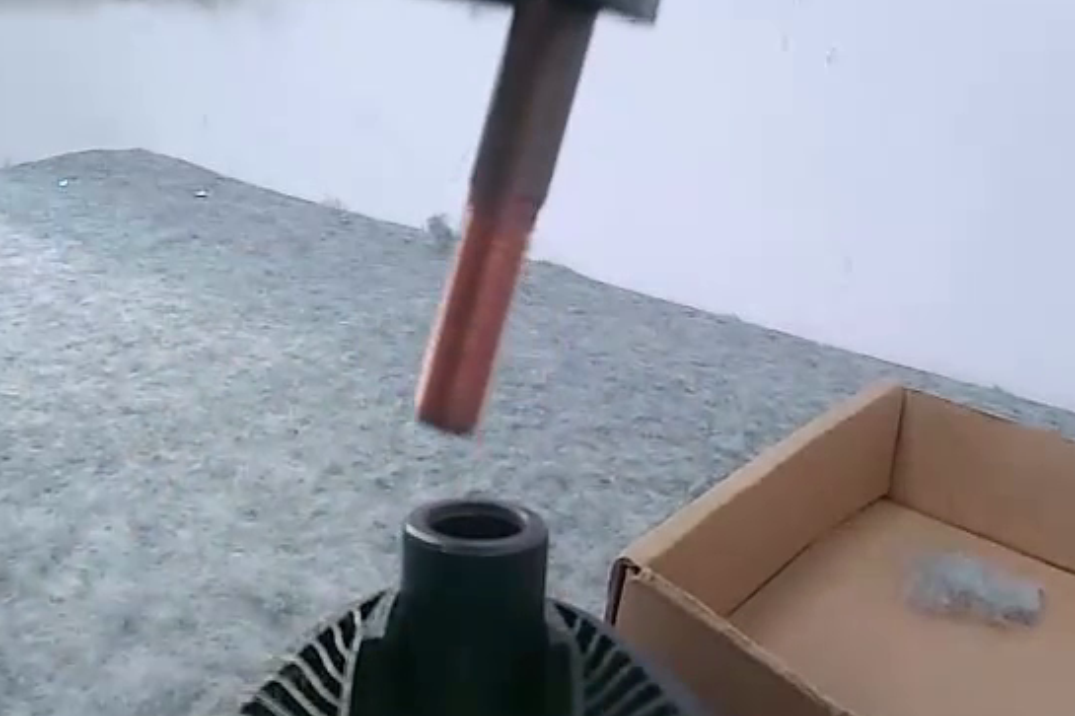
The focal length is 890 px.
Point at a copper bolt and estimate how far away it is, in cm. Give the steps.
Position in the image: (551, 34)
Opposite edges: (444, 431), (559, 0)
Size in pixels = sqrt((559 - 444)^2 + (431 - 0)^2) = 446 px
True size: about 4.9 cm
Distance = focal length * true size / size in pixels = 890 * 4.9 / 446 = 9.8 cm
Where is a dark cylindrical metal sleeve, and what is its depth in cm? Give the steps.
Position in the image: (472, 636)
Opposite edges: (400, 650), (544, 652)
Size in pixels = sqrt((544 - 400)^2 + (652 - 650)^2) = 144 px
True size: about 1.8 cm
Distance = focal length * true size / size in pixels = 890 * 1.8 / 144 = 11.1 cm
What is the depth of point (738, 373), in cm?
38.2
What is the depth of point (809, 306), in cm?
42.4
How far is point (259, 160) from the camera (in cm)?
59.1
